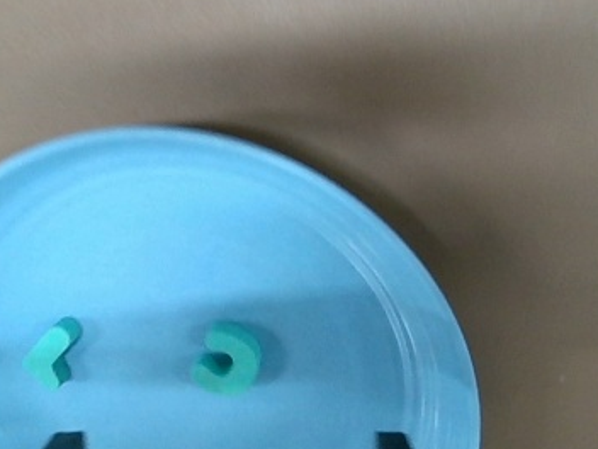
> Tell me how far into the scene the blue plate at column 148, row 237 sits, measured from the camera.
8.3in
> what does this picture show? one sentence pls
A close view of a blue dish on a brown surface, with two small green-teal shapes on it, one curved and one angled, and dark tips at the bottom edge.
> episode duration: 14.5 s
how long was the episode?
14.5 s
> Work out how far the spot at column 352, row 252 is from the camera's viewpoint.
7.8in
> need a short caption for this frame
Two small teal pieces on a round blue plate.
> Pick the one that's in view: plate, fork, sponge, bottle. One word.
Plate
